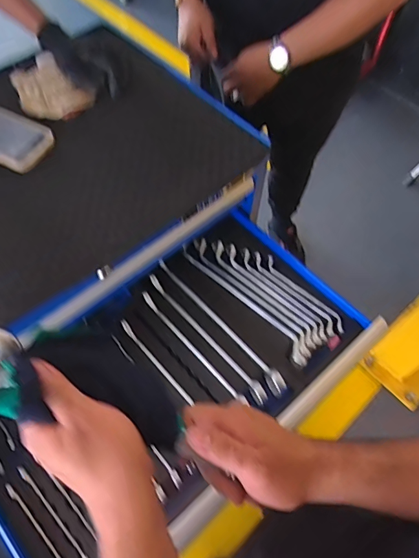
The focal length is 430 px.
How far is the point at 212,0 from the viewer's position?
3.078 ft

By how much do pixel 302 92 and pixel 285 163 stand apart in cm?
29.0

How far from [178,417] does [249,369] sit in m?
0.317

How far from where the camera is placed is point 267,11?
0.832 metres

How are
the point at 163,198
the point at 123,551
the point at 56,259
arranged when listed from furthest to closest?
1. the point at 163,198
2. the point at 56,259
3. the point at 123,551

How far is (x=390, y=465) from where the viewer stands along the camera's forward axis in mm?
349

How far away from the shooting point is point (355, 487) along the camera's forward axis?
0.344 metres

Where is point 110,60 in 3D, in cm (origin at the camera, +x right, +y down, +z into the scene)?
(-16.6, -36.5, 71.9)

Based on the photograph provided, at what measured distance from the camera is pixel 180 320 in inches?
28.03

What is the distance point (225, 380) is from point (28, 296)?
31.1cm

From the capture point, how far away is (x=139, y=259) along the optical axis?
61.9cm

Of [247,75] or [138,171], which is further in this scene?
[247,75]

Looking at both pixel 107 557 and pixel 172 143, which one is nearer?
pixel 107 557

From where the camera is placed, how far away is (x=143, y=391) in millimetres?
359

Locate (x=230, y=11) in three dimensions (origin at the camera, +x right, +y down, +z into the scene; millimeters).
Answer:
(44, -564, 907)

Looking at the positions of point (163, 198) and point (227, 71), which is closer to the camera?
point (163, 198)

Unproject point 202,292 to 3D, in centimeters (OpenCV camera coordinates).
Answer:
(-1.2, 2.3, 73.4)

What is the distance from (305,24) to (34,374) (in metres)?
0.814

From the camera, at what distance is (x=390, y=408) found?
4.919 ft

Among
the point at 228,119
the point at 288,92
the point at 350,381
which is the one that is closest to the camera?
the point at 228,119

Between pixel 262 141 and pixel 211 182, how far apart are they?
110 mm

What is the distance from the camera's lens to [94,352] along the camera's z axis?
1.159 ft

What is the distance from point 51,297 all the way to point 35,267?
47mm
